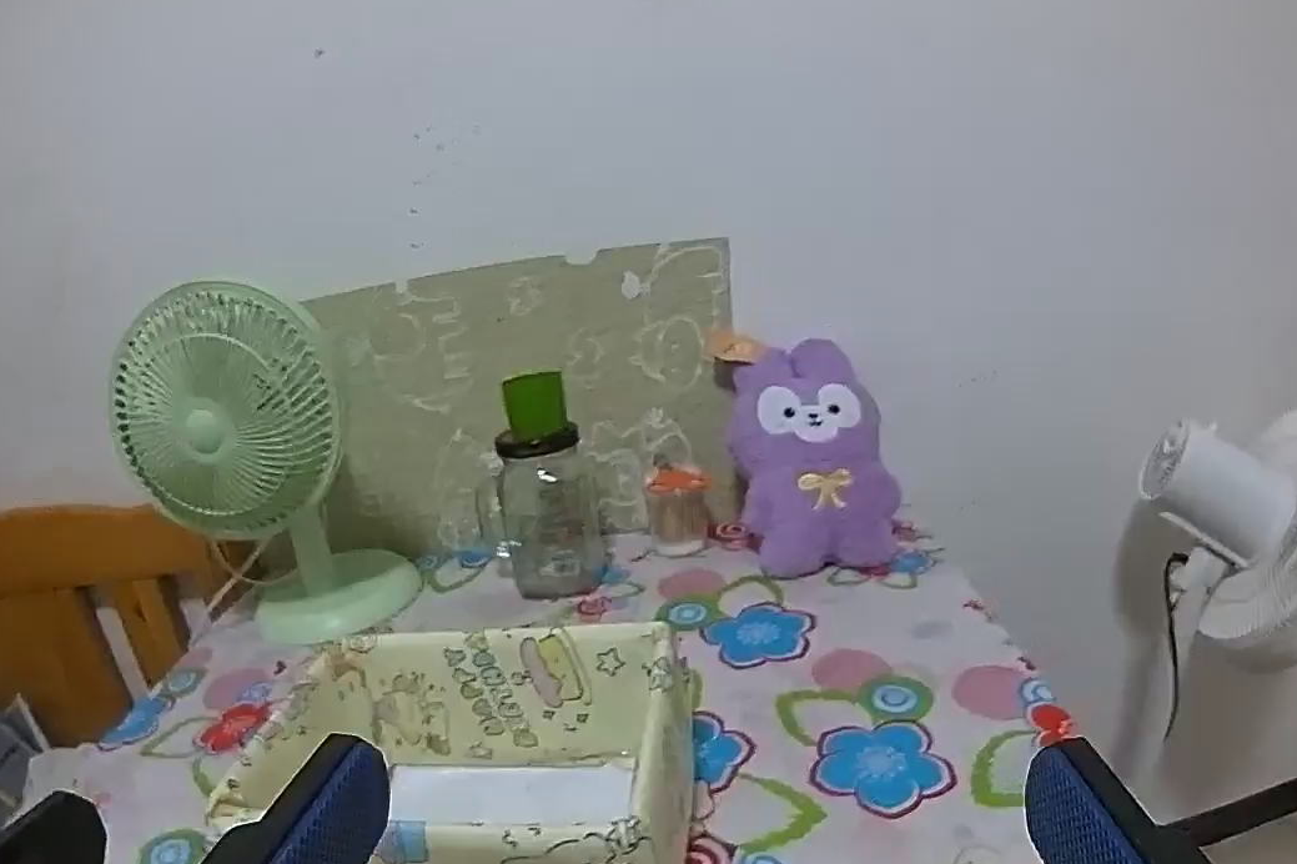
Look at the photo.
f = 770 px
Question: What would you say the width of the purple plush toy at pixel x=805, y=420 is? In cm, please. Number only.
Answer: 12.0

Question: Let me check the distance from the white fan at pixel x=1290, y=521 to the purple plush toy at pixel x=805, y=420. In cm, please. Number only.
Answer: 49.6

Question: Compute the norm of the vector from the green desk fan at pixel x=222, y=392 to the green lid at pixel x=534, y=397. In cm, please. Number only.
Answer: 25.2

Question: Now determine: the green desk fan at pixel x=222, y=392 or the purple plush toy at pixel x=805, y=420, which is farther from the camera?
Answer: purple plush toy

